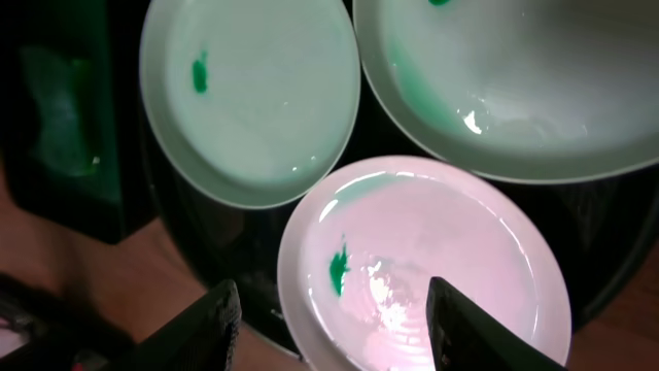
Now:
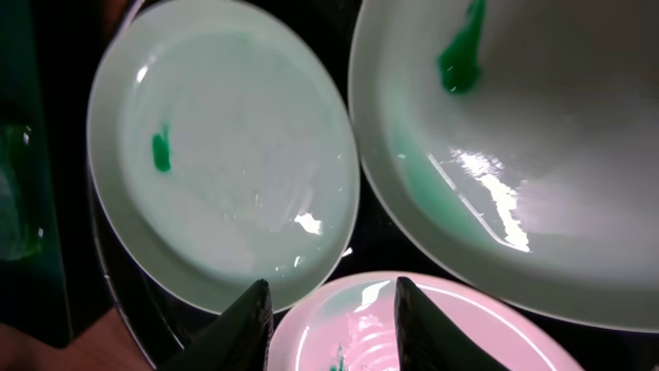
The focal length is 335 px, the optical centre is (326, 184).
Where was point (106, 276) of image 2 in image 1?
[152, 186]
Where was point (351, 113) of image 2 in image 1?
[355, 24]
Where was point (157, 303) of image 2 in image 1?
[191, 213]
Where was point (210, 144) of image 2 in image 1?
[241, 66]
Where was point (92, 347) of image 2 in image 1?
[133, 261]
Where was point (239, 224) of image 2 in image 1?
[263, 133]
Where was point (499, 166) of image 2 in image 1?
[472, 66]
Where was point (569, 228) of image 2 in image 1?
[526, 113]
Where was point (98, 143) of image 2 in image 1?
[149, 67]
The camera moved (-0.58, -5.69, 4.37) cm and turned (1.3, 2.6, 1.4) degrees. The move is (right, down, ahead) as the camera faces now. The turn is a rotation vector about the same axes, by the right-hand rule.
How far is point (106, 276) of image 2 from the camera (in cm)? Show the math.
In image 1: (152, 186)
Lens distortion: small
With the camera's turn undone = (152, 186) rotated by (-1.3, -2.6, -1.4) degrees = (132, 198)
Parallax in y = 198 - 276 = -78 px
Pixels from centre = 198 - 184 = 14 px
Depth = (focal length * move down - pixels from centre * move ahead) / parallax = (335 * (-5.69) - 14 * 4.37) / (-78) = (-1906.15 - 61.18) / (-78) = -1967.33 / (-78) = 25.2 cm
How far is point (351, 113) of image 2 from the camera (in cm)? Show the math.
In image 1: (355, 24)
Lens distortion: small
With the camera's turn undone = (355, 24) rotated by (-1.3, -2.6, -1.4) degrees = (336, 33)
Parallax in y = 33 - 113 = -80 px
Pixels from centre = 33 - 184 = -151 px
Depth = (focal length * move down - pixels from centre * move ahead) / parallax = (335 * (-5.69) - (-151) * 4.37) / (-80) = (-1906.15 - (-659.87)) / (-80) = -1246.28 / (-80) = 15.6 cm
